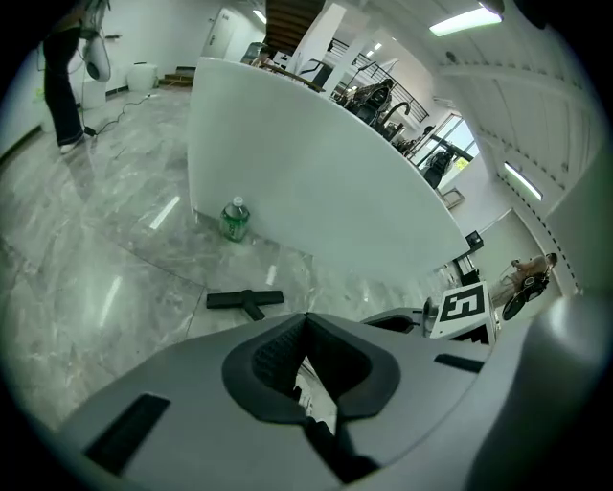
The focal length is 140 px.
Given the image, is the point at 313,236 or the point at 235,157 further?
the point at 313,236

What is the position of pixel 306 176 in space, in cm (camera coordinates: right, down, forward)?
(0.2, -20.3, 42.0)

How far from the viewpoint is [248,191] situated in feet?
1.558

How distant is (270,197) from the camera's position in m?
0.487

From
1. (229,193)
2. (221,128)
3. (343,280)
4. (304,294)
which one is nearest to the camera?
(221,128)

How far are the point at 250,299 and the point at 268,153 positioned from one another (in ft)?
1.500

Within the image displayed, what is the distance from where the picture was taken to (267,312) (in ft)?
1.629

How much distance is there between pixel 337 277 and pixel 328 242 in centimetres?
21.9

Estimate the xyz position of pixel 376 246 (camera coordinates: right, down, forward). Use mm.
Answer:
(330, 15, 631)

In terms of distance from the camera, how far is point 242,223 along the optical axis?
0.496m

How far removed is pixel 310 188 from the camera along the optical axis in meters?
0.449

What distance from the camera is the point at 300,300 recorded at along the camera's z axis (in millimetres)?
580

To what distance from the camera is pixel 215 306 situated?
1.321 ft

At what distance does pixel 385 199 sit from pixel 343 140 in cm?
24.2

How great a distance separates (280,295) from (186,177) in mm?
789

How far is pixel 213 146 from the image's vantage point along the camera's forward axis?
35.0cm

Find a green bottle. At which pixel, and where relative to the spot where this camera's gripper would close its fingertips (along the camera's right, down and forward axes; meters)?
[234,219], offset (-0.255, -0.139, 0.361)

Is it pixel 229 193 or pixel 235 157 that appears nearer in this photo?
pixel 235 157

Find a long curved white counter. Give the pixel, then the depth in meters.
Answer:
(316,182), 0.430 meters
